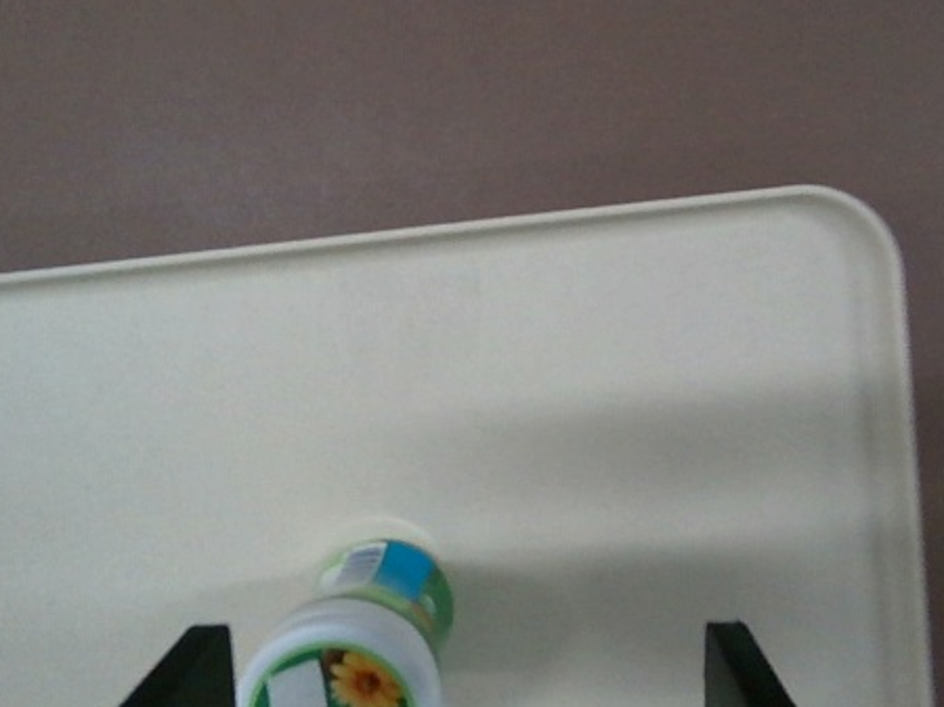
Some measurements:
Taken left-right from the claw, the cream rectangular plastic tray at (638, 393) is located 5.1cm to the right.
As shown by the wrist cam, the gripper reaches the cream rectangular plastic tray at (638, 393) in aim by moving up.
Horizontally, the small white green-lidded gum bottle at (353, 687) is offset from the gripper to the left.
